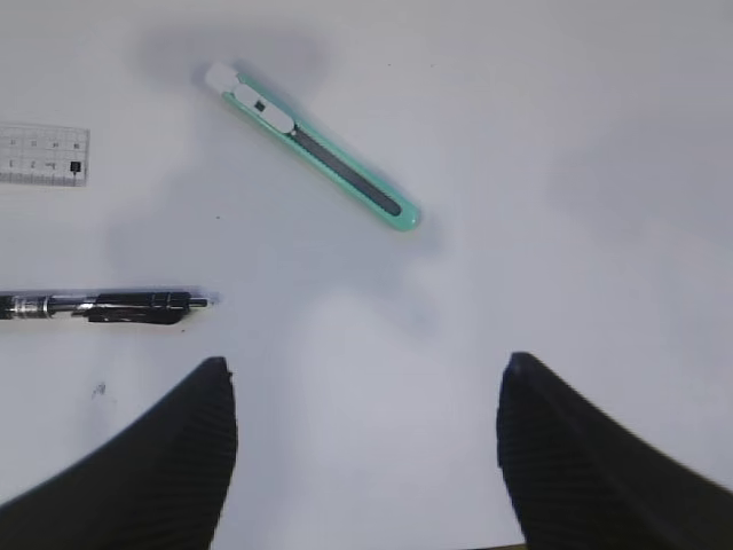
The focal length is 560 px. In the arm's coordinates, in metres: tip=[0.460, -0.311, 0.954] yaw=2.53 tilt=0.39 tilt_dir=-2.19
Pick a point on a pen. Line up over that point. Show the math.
Pen: pixel (154, 308)
Spot straight below the gripper: (357, 291)
Gap right in the picture ≈ -0.099 m
Gap up in the picture ≈ -0.007 m
Picture right, in the arm's axes = (cos(yaw), sin(yaw)) = (cos(2.53), sin(2.53)) = (-0.819, 0.574)
Picture up, in the arm's axes = (-sin(yaw), cos(yaw)) = (-0.574, -0.819)
Move = gap right × picture right + gap up × picture up = -0.099 × (-0.819, 0.574) + (-0.007) × (-0.574, -0.819) = (0.085, -0.051) m
New position = tip + move = (0.460, -0.311) + (0.085, -0.051) = (0.545, -0.362) m
Length of the move = √(0.085² + (-0.051)²) = 0.099 m
Lined up already (within 0.02 m)? 0.099 ≥ 0.02, so no
